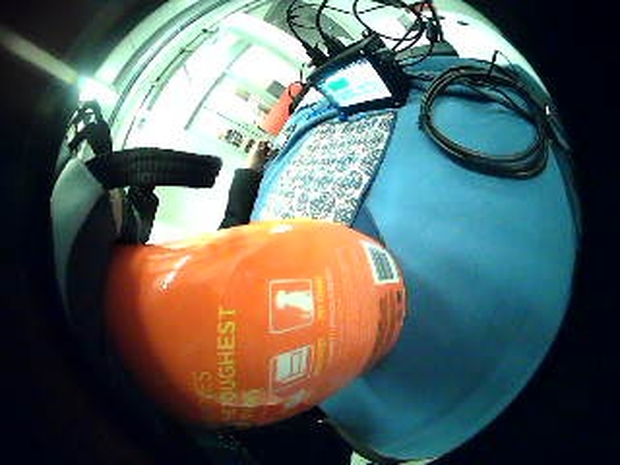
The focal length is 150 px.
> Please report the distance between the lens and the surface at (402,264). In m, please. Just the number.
0.112
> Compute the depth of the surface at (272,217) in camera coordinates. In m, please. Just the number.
0.279
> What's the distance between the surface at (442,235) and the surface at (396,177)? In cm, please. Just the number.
7.6
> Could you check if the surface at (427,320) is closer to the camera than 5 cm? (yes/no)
No.
